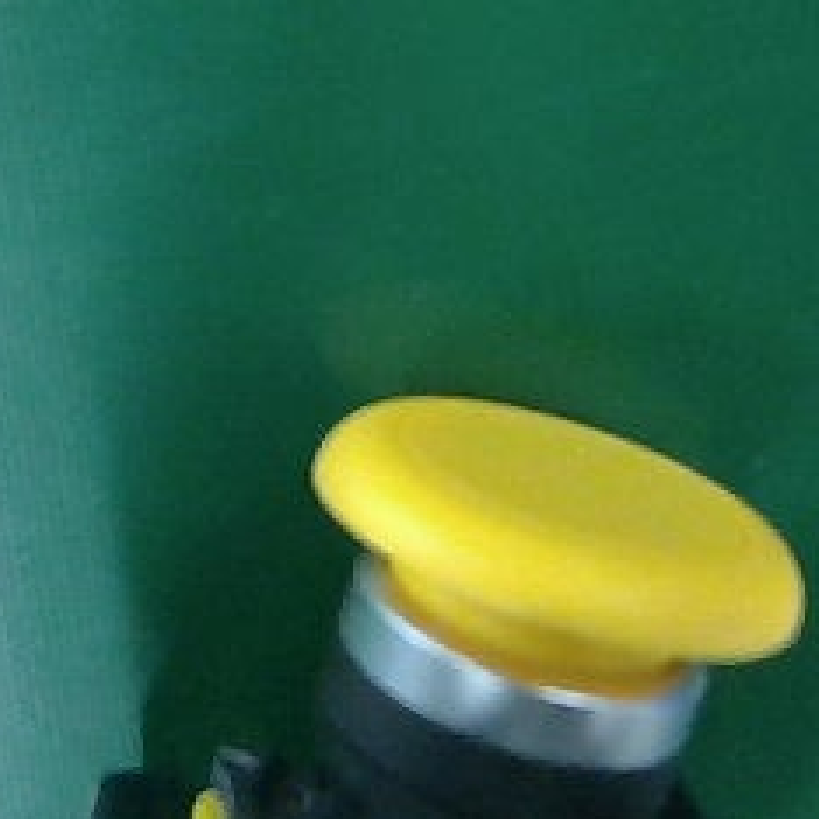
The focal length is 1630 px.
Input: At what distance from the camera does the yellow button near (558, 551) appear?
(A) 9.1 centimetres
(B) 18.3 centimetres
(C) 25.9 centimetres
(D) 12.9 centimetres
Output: (D) 12.9 centimetres
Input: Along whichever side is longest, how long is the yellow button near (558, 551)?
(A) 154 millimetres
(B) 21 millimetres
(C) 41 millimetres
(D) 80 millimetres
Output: (C) 41 millimetres
